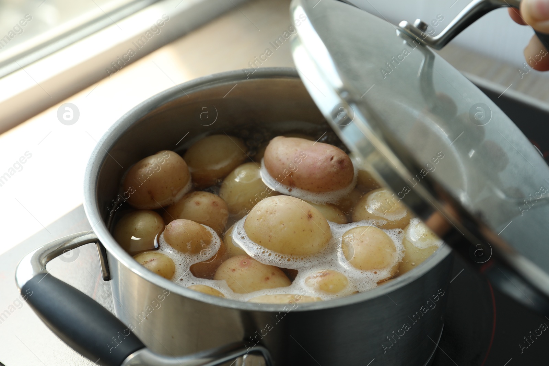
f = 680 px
Depth estimate for the potato near (x=308, y=164), please. No need to be exact.
Answer: around 0.47 m
Tell me if the spot at pixel (x=24, y=224) is beyond 0.3 m from the camera. Reply YES or NO.
Answer: YES
distance from camera to the spot at pixel (x=378, y=161)? No need to be exact.
Answer: around 0.32 m
How far from the camera would you say the spot at pixel (x=229, y=104) is? No need to be exact.
Answer: around 0.52 m
Give the 3D distance separating the potato near (x=308, y=164) and the spot at pixel (x=42, y=195). No need to be exact.
Answer: around 0.24 m
So how far is the spot at pixel (x=378, y=161) from the spot at pixel (x=24, y=224)? No need to be exact.
Answer: around 0.33 m
So how far away from us is the spot at pixel (x=42, y=195) in this picture? No need to be exact.
Answer: around 0.57 m
